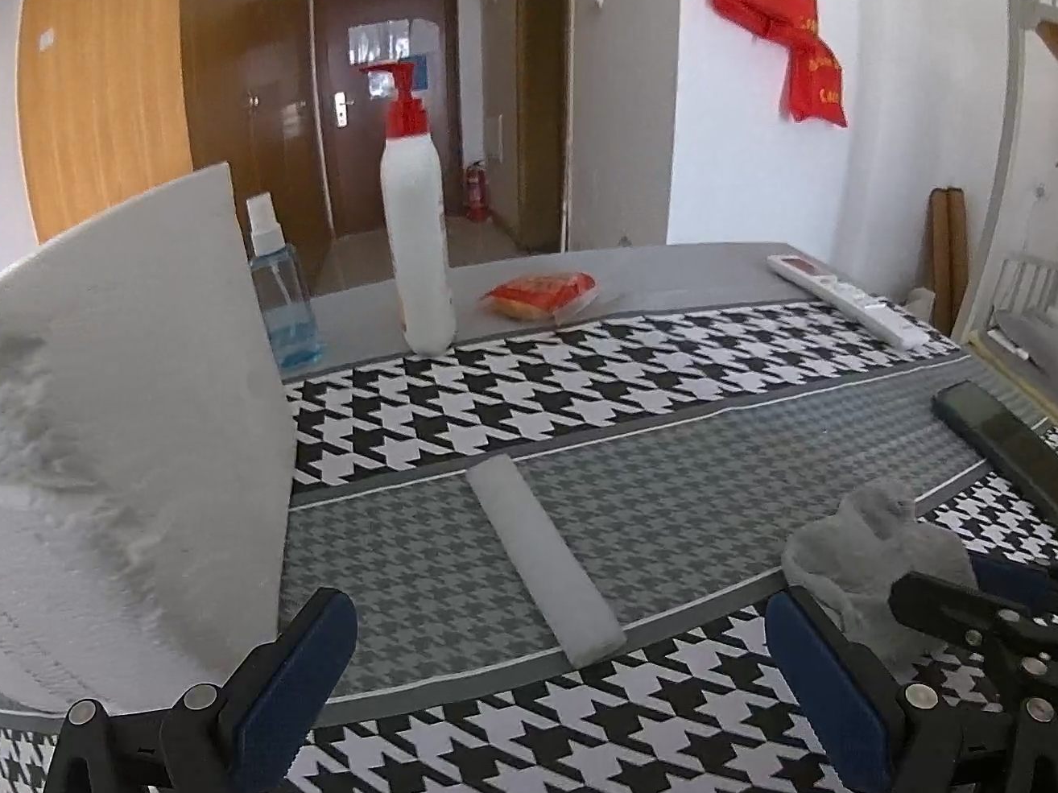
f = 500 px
If y counts upward from the bottom of the image, does min(y of the large white foam block at (576, 610), y of the remote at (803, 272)) equal the y of the large white foam block at (576, 610)?
Answer: Yes
Working right-to-left across the frame, which of the large white foam block at (576, 610) and the remote gets handled last, the remote or the large white foam block at (576, 610)?
Answer: The large white foam block
If pixel size alone were used to judge real size, would that method overestimate or underestimate the large white foam block at (576, 610) relative to the remote?
Answer: Overestimate
Laying a cloth over one half of the frame, left or right, which half leaves the remote covered?
Answer: Right
If you slide a card upward over the picture from the bottom, which of the large white foam block at (576, 610) or the remote disappears sooner?
Answer: The large white foam block
